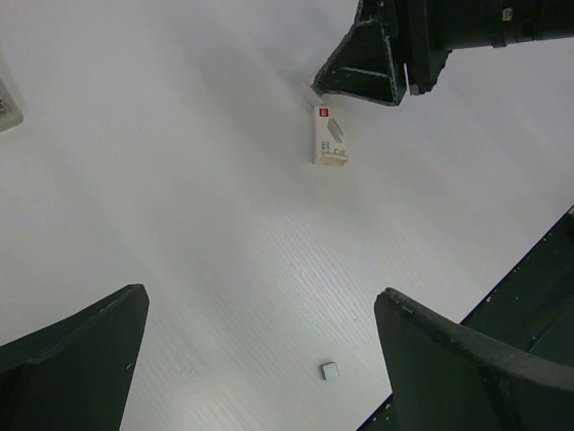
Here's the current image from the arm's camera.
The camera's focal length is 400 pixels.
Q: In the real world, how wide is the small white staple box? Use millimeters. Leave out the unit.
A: 29
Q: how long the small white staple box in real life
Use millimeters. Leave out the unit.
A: 54
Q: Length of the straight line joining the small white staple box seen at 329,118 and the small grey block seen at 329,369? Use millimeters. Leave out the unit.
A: 224
